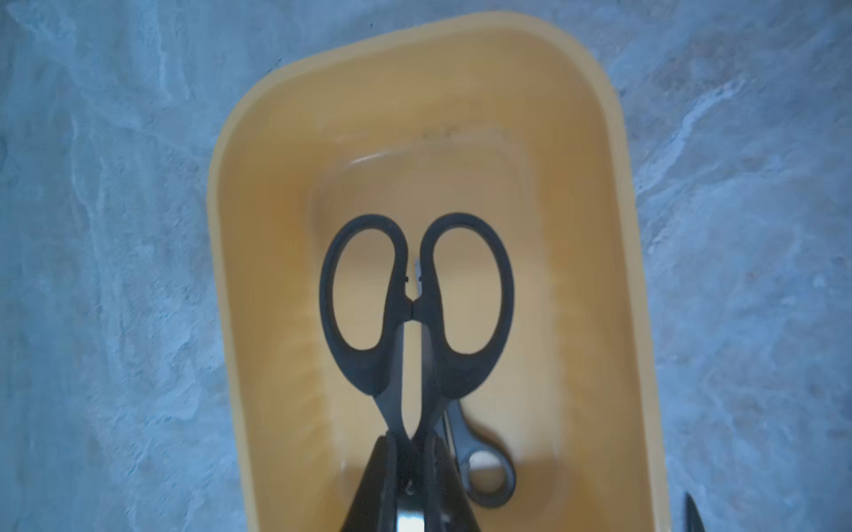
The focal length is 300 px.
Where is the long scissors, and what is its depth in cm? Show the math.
Pixel: (454, 372)
Edge pixels: (331, 353), (502, 350)
Size in pixels = sqrt((502 - 331)^2 + (353 - 350)^2) = 171 px
Physical size ≈ 5.4 cm
Depth = focal length * physical size / size in pixels = 300 * 5.4 / 171 = 9.5 cm
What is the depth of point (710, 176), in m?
0.150
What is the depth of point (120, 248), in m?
0.209
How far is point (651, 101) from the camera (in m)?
0.153
